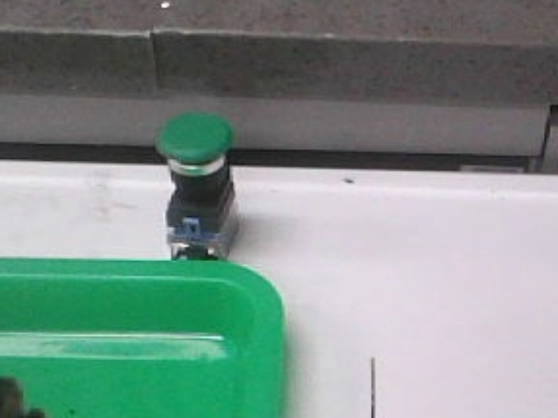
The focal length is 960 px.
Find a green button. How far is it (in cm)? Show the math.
Location: (195, 137)
Endpoints: (158, 139), (230, 139)
Apparent size = 230 - 158 = 72 px
Actual size ≈ 3.6 cm
Distance from the camera = focal length × actual size / apparent size = 960 × 3.6 / 72 = 48.0 cm
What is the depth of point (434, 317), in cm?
48.8
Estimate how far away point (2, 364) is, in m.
0.458
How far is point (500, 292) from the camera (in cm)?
50.3
